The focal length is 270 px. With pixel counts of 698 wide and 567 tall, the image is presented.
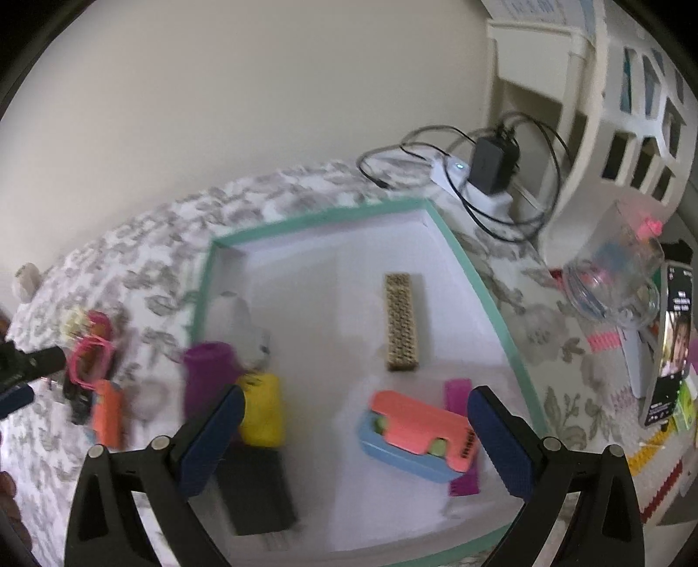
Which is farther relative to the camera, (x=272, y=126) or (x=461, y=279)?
(x=272, y=126)

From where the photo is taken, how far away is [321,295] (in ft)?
0.75

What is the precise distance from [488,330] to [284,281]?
0.596 feet

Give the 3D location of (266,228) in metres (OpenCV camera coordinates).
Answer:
(-0.088, -0.080, 0.255)

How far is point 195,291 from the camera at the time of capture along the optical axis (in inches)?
9.84

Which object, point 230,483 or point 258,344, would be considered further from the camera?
point 258,344

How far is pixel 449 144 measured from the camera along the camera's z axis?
42.1 centimetres

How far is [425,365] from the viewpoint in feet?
0.61

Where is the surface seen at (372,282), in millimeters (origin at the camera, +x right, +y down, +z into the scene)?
(16, -21, 234)

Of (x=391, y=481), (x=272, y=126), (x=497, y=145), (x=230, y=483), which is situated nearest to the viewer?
(x=230, y=483)

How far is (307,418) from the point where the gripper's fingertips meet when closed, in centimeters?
6.6

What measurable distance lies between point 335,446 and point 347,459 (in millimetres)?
12

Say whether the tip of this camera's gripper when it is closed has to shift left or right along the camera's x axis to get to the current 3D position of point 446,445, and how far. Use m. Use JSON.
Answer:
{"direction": "right", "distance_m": 0.051}

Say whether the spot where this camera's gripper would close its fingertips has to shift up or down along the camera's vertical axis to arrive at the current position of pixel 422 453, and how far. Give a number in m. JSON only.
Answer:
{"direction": "down", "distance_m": 0.044}

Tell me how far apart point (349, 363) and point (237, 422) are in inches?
4.18

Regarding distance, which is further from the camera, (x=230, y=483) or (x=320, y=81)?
(x=320, y=81)

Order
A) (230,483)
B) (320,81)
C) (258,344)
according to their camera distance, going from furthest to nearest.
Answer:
(320,81) > (258,344) > (230,483)

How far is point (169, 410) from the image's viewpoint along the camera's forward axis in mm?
176

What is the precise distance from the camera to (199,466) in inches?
2.50

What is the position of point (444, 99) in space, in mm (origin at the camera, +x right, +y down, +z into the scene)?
(160, -369, 350)

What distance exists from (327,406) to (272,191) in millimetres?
309

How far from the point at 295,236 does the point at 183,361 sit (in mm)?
174

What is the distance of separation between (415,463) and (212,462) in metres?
0.11

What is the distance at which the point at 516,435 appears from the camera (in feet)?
0.23

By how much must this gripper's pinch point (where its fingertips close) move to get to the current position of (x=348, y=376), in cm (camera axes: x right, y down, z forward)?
(-0.5, 1.3, 5.8)

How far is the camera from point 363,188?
33.0 centimetres

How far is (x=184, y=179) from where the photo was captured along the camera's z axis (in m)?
0.39
